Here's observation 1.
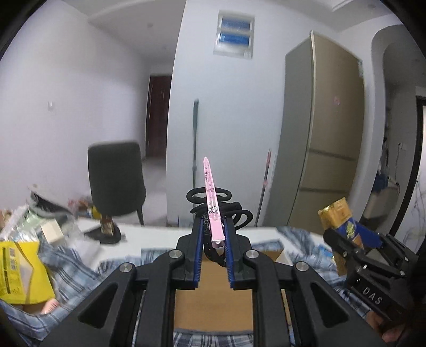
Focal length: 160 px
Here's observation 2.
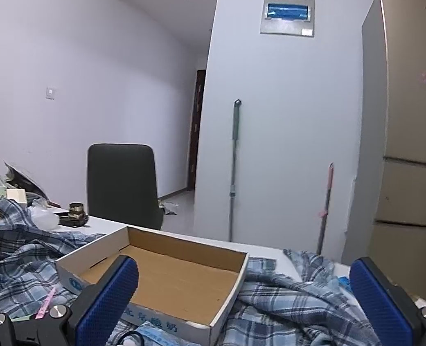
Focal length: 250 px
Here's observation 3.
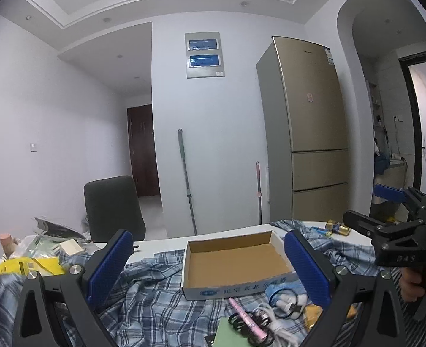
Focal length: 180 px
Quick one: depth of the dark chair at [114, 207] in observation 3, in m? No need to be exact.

1.01 m

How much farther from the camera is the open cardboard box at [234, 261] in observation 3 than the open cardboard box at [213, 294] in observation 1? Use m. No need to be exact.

0.15 m

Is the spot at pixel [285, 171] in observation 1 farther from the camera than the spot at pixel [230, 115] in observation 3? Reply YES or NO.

NO

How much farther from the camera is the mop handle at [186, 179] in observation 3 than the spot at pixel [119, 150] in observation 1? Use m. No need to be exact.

0.68 m

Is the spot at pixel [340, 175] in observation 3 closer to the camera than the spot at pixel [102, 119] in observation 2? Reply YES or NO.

YES

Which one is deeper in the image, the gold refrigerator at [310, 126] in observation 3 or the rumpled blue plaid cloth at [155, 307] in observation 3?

The gold refrigerator

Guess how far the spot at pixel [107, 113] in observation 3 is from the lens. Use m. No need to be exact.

2.85 m

